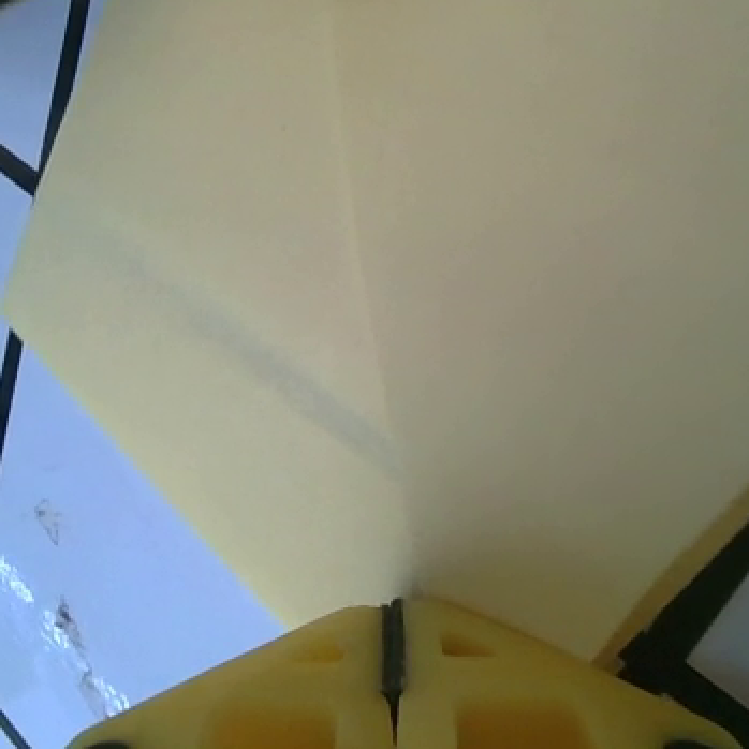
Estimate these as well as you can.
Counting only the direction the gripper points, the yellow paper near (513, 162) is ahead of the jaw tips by 1 cm.
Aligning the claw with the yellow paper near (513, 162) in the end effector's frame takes 1 cm right and 5 cm up.
